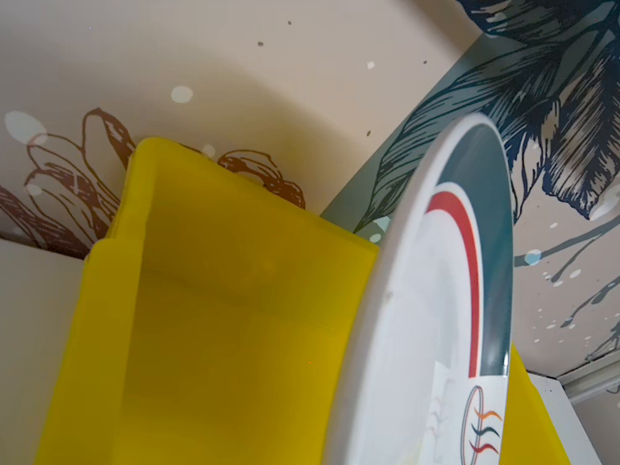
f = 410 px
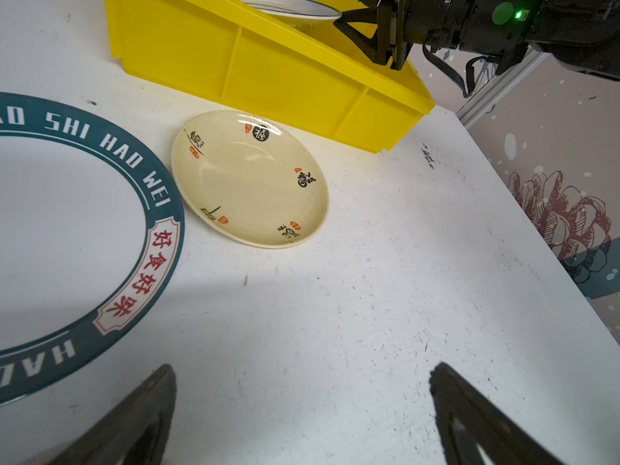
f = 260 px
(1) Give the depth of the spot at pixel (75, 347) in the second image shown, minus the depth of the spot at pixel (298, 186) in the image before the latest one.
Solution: -6.7 inches
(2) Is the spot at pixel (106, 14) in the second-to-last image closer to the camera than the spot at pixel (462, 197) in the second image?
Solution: yes
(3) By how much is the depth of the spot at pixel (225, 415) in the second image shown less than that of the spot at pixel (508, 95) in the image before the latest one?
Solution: 5.0 inches
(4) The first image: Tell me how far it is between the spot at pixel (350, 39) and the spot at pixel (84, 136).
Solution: approx. 6.2 inches
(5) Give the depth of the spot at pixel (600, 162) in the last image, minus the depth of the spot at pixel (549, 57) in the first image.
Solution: 11.1 inches
